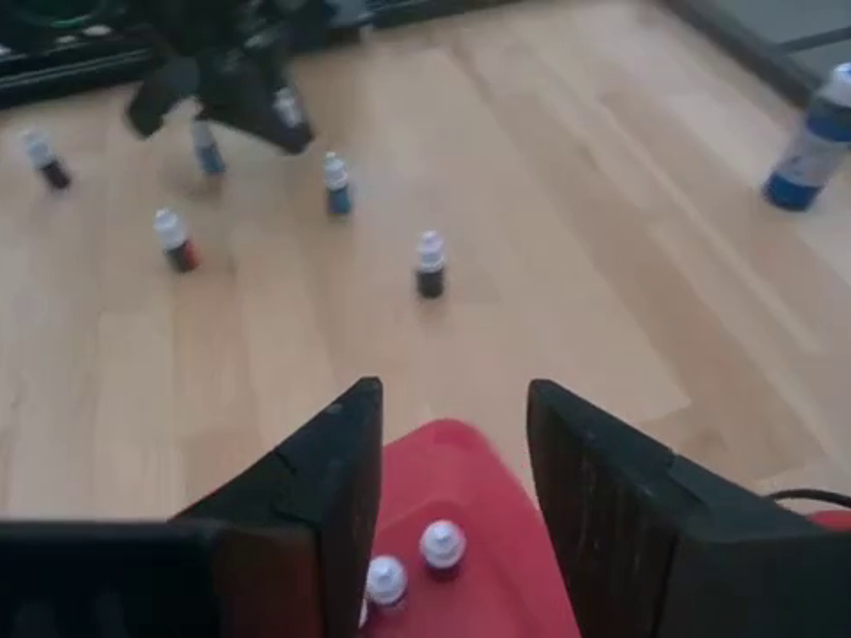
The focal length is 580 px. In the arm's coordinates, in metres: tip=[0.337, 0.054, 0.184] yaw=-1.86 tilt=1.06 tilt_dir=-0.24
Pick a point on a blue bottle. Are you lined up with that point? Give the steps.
Blue bottle: at (827, 135)
Where the gripper would land if lowered straight down: below the image
Gap right in the image ≈ 0.244 m
Gap up in the image ≈ 0.264 m
Image right, in the arm's axes = (cos(yaw), sin(yaw)) = (cos(-1.86), sin(-1.86)) = (-0.285, -0.958)
Image up, in the arm's axes = (-sin(yaw), cos(yaw)) = (0.958, -0.285)
Move = gap right × image right + gap up × image up = 0.244 × (-0.285, -0.958) + 0.264 × (0.958, -0.285) = (0.183, -0.309) m
New position = tip + move = (0.337, 0.054) + (0.183, -0.309) = (0.520, -0.255) m
Distance to move = √(0.183² + (-0.309)²) = 0.359 m
Lined up (within 0.02 m)? 0.359 ≥ 0.02, so no
